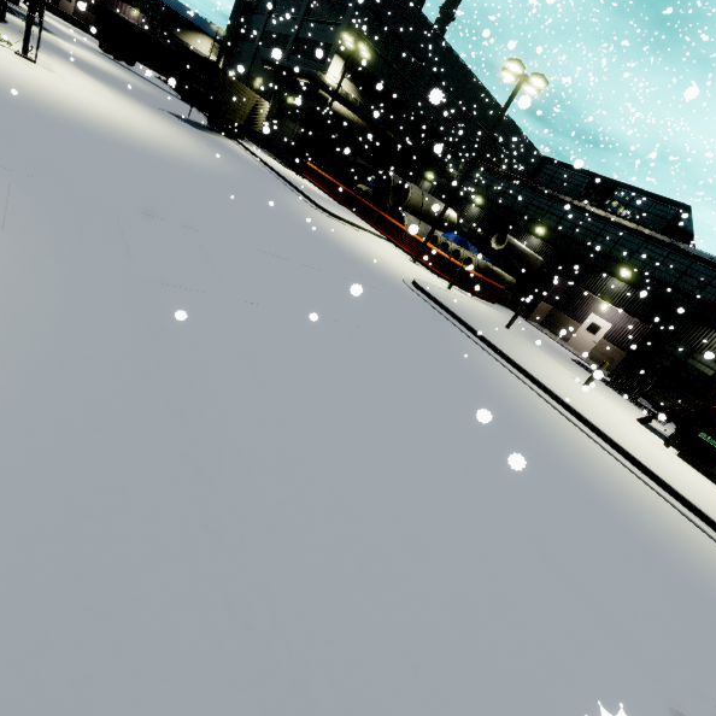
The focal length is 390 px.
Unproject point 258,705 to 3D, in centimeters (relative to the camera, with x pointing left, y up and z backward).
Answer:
(56, -195, -222)

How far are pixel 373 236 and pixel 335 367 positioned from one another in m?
17.6

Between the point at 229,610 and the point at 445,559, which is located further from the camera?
the point at 445,559

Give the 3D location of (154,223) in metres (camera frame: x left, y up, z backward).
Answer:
(3.93, 2.61, -7.47)

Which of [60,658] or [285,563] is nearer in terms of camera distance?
[60,658]

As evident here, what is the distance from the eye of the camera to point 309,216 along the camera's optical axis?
693 inches

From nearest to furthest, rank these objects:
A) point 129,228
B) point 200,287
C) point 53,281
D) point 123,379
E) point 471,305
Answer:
1. point 123,379
2. point 53,281
3. point 200,287
4. point 129,228
5. point 471,305

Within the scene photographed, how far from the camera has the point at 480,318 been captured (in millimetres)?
15838

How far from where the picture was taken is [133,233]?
260 inches

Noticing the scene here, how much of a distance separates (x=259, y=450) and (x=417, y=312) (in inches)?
364

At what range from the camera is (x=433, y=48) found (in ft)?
106

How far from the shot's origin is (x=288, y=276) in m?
8.84

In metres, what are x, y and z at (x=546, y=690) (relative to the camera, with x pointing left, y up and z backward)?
(-1.55, -2.72, -3.20)

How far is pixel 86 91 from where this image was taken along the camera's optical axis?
15721mm

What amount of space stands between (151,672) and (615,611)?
496cm

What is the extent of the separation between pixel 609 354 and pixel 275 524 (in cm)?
2663

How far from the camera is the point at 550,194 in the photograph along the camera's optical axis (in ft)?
84.2

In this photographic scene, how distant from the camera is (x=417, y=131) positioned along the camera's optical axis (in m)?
36.4

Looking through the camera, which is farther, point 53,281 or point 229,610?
point 53,281

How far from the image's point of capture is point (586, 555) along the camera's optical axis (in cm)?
524

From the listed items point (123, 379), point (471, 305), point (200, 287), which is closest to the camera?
point (123, 379)

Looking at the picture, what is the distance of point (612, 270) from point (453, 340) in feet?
56.0

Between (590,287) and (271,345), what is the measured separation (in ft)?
78.3
